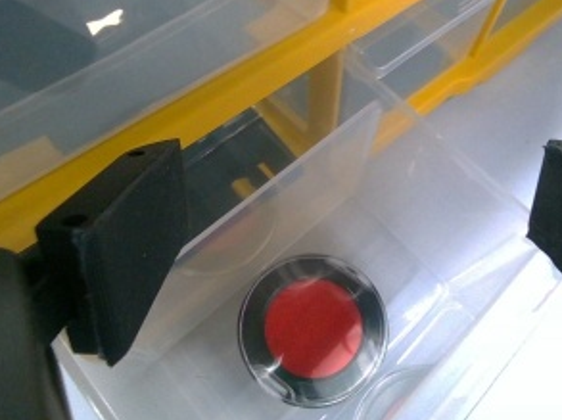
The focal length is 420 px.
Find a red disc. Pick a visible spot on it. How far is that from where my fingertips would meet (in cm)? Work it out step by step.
Where the fingertips would meet: pixel (352, 179), depth ≈ 10.8 cm
Red disc: pixel (311, 313), depth ≈ 17.5 cm
Forward = object depth - fingertip depth = 17.5 - 10.8 = 6.7 cm
Right of the fingertips ≈ -1.4 cm
Down from the fingertips ≈ 5.3 cm
Total distance = √(forward² + right² + down²) = √(6.7² + (-1.4)² + 5.3²) = 8.7 cm
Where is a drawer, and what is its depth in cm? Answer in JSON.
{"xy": [392, 211], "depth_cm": 22.1}
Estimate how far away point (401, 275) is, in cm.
22.1
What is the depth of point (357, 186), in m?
0.225
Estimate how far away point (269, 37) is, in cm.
12.2
